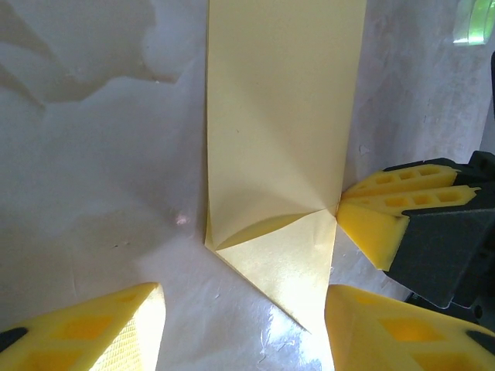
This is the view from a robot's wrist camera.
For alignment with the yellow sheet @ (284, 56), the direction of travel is right.
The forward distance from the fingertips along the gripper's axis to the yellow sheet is 2.3 inches.
